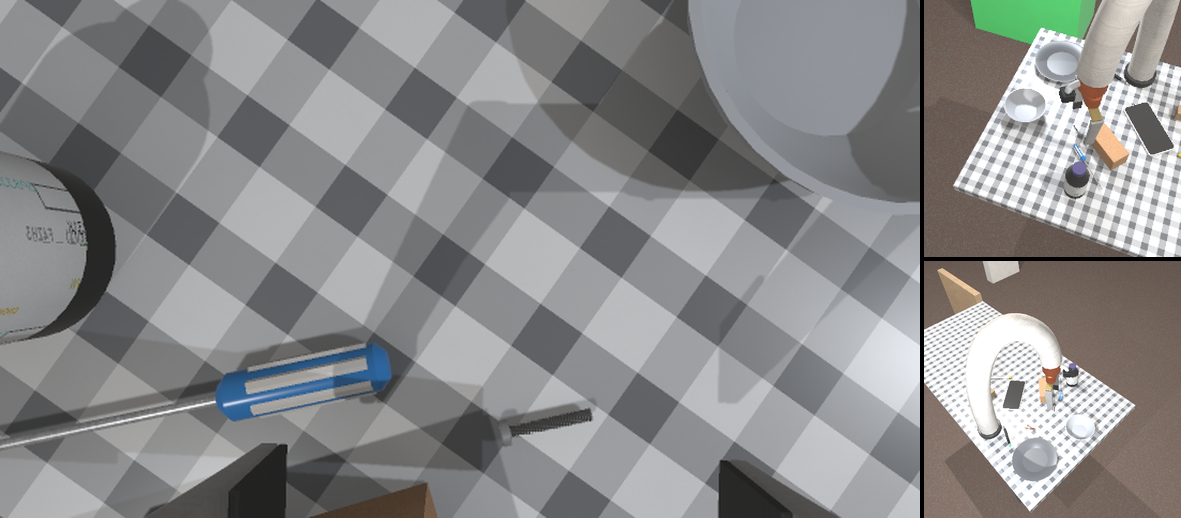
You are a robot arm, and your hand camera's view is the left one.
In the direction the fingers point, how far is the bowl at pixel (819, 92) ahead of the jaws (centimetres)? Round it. 5 cm.
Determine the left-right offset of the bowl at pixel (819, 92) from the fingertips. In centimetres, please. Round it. Right 10 cm.
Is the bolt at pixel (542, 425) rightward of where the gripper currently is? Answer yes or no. Yes.
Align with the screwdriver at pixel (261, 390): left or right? Left.
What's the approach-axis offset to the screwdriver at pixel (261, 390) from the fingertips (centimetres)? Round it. 3 cm.
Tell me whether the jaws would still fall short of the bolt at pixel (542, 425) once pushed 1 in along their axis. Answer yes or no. Yes.
